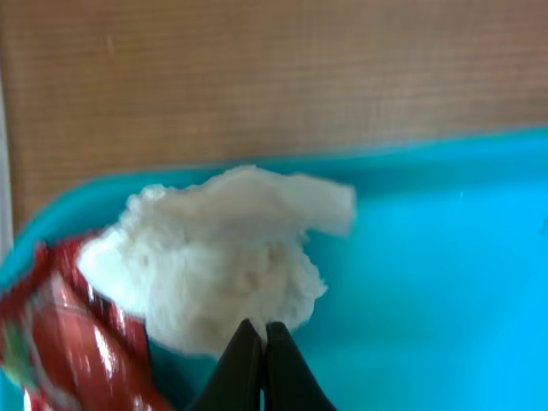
**Going by depth from the camera, is point <55, 376> the nearer one relative to point <389, 27>?**
Yes.

**Point <55, 376> is how far from point <389, 27>?**
About 0.15m.

**What's the distance from my viewpoint to point <338, 148>?**
About 0.13m.

**What's the spatial distance between point <235, 198> and point <354, 371>?**
About 0.07m.

**depth check: point <235, 198> vs point <280, 126>, which is farther**
Point <280, 126>.

